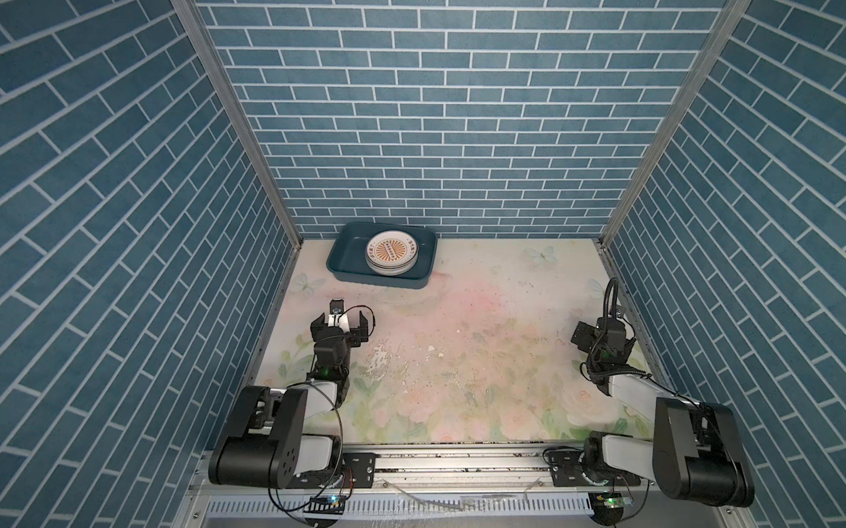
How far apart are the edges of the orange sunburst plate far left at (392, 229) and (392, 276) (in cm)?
19.3
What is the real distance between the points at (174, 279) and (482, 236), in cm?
94.9
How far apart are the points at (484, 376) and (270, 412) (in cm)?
57.0
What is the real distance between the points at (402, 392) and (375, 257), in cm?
46.2
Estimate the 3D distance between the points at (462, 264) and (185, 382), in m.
0.833
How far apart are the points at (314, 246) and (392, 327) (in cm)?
49.5
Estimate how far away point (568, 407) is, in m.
0.850
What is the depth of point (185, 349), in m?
0.722
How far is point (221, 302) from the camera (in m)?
0.852
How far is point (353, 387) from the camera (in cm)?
88.6
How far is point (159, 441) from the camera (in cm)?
64.7
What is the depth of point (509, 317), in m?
1.035
